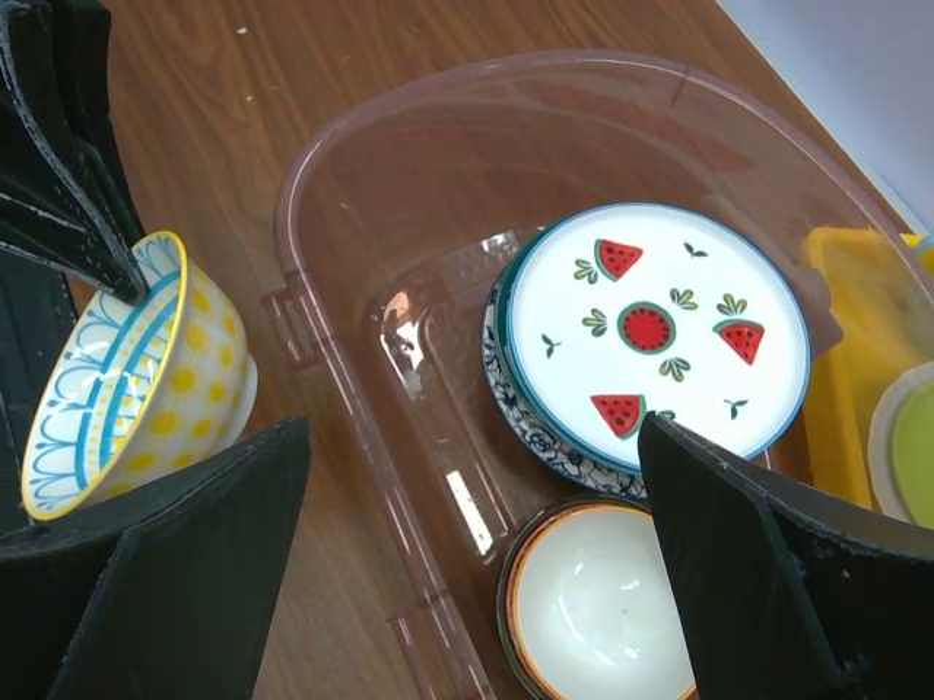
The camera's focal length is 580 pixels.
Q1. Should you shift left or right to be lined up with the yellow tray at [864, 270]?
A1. Right.

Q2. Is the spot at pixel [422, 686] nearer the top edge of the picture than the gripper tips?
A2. No.

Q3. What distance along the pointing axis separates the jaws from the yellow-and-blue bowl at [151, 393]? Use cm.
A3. 3.0cm.

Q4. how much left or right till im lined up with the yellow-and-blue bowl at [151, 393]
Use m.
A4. 0.107m to the left.

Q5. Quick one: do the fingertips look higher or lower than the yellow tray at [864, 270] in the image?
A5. Lower.

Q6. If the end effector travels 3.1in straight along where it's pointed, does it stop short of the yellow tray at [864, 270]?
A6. Yes.

